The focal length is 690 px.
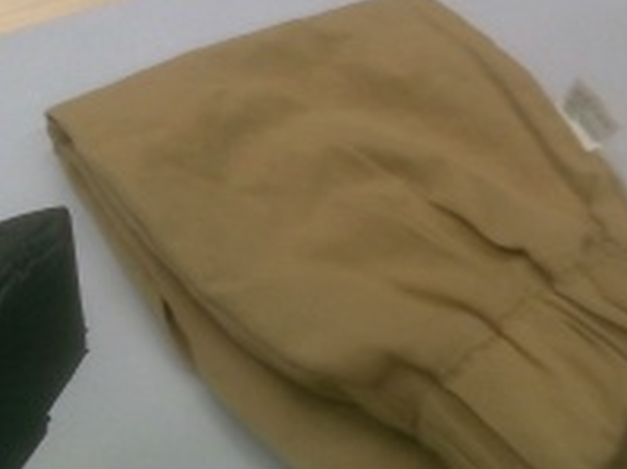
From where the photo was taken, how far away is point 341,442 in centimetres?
18.7

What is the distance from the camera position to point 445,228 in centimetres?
21.1

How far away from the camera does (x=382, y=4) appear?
305mm

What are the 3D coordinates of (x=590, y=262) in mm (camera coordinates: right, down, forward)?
(79, 8, 194)

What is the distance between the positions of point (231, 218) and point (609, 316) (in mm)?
114

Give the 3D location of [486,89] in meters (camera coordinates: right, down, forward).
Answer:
(0.067, -0.056, 0.262)

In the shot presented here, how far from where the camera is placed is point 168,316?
0.688ft

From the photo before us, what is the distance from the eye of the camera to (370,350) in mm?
177

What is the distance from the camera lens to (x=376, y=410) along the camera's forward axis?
0.18 m

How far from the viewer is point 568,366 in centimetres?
16.9

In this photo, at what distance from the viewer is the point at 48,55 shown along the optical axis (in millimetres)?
305

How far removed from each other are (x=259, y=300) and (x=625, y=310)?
0.10 m

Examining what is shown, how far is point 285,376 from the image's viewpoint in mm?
194

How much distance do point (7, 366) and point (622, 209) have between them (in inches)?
8.10

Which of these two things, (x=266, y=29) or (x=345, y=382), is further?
(x=266, y=29)

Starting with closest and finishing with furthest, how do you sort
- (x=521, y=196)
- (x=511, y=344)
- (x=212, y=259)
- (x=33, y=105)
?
(x=511, y=344), (x=212, y=259), (x=521, y=196), (x=33, y=105)

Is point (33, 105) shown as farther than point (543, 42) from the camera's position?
No

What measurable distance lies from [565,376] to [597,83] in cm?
19.9

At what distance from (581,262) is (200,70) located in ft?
0.52

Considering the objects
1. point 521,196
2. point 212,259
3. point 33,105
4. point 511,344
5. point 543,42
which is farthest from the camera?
point 543,42

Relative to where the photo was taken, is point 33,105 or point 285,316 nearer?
point 285,316

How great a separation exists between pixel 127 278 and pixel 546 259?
0.13 metres

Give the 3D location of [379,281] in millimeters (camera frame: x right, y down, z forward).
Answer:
(19, 13, 198)
